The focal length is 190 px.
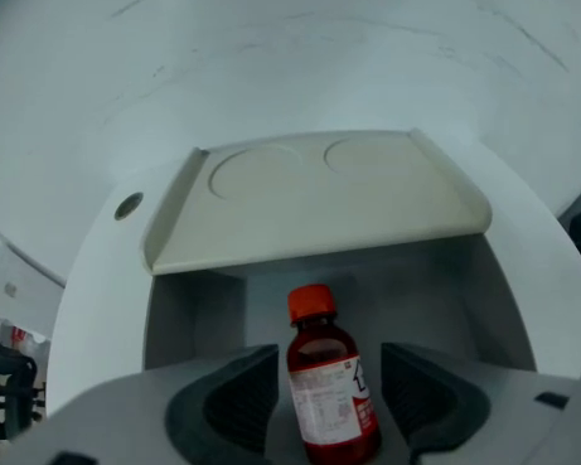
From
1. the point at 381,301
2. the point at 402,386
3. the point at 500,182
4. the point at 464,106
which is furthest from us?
the point at 464,106

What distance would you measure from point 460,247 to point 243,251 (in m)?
0.164

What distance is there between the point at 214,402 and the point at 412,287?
144 millimetres

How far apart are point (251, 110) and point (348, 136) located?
0.689 ft

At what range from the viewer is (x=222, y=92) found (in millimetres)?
270

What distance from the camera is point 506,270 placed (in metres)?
0.113

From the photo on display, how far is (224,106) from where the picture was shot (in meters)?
0.288

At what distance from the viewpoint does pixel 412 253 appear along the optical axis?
0.451 ft

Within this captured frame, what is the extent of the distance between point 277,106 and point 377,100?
171 mm

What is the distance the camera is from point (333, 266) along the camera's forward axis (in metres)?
0.146

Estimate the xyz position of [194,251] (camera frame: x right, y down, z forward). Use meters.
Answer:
(-0.056, 0.010, 0.108)

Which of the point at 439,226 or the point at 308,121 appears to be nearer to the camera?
the point at 439,226

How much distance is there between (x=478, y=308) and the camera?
3.68 inches

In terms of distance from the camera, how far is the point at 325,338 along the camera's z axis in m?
0.080

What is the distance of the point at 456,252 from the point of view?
121 mm

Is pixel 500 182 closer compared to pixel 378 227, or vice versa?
pixel 378 227

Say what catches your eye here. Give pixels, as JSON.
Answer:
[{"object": "small brown bottle", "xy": [330, 393]}, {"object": "beige lid", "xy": [316, 198]}]

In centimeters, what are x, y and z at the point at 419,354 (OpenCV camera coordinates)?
(4.8, 4.7, 5.3)
